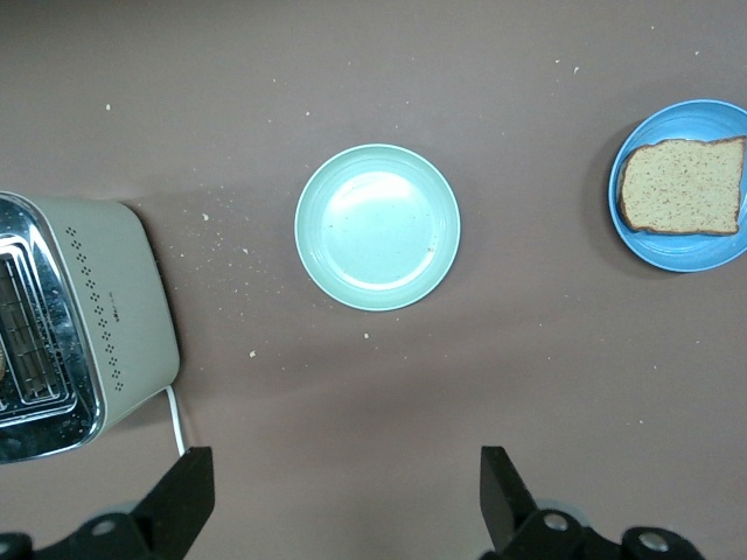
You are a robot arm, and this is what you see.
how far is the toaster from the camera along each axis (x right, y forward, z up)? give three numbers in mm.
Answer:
(-268, 417, -60)
